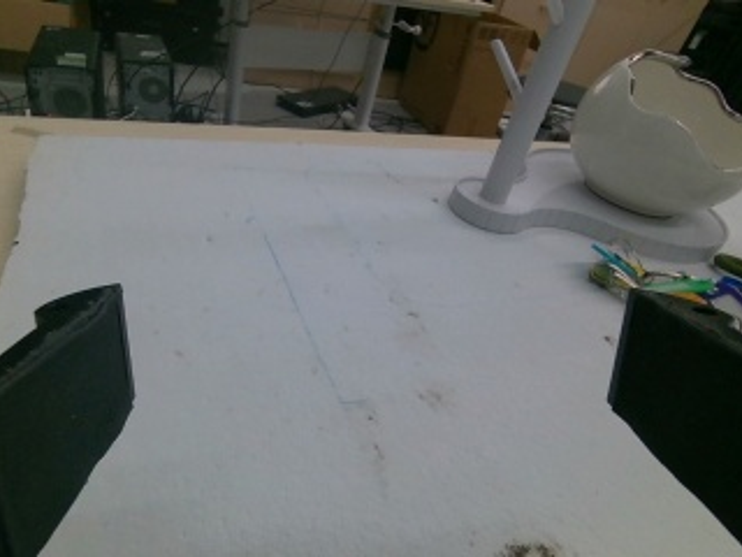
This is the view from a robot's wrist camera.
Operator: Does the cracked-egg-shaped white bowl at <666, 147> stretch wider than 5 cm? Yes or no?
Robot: Yes
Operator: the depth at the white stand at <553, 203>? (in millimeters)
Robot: Roughly 380 mm from the viewpoint.
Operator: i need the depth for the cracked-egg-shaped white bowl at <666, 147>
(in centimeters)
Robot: About 34.4 cm from the camera.
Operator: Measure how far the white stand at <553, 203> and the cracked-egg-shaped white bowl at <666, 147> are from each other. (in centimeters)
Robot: That's roughly 7.9 cm.
